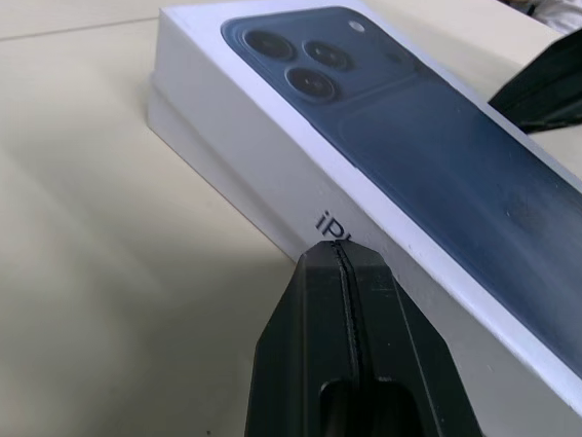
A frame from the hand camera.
(1) Point to the white box. It may not be in the frame, in which case answer "NOT_FOUND".
Solution: (x=169, y=115)
(2) Tell me how far into the scene the spot at pixel (x=132, y=217) sits, measured from the camera. Report lengths in cm.
Solution: 12.2 cm
